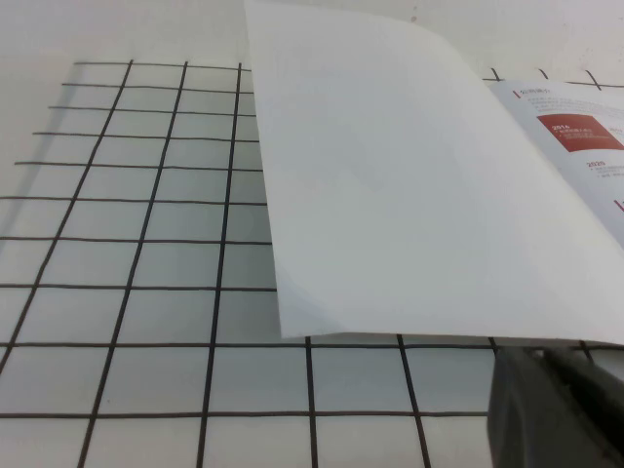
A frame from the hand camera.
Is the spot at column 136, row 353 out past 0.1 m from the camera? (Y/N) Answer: Y
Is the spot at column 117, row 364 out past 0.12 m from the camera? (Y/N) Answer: Y
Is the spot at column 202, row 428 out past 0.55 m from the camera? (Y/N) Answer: N
